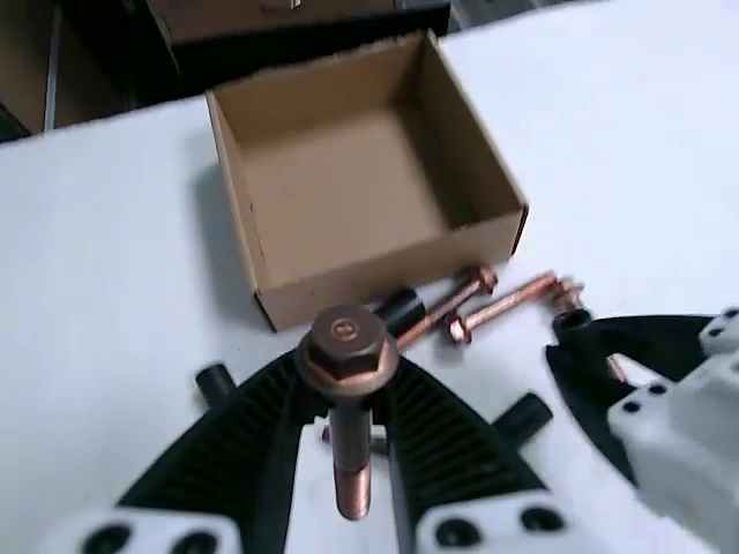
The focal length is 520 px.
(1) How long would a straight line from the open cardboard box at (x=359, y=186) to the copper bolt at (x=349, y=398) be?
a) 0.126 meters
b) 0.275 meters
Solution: b
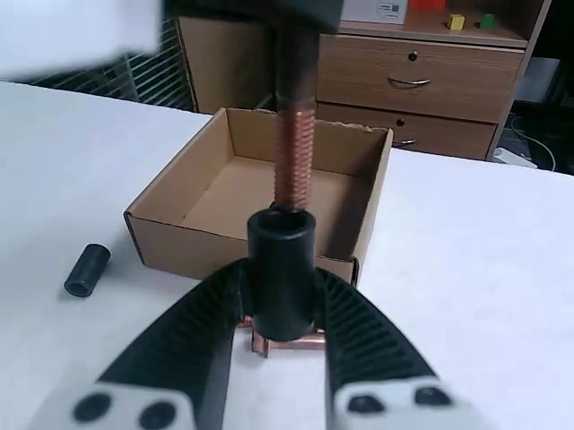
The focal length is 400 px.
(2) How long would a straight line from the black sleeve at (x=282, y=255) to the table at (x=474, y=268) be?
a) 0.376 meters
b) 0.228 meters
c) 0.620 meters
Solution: b
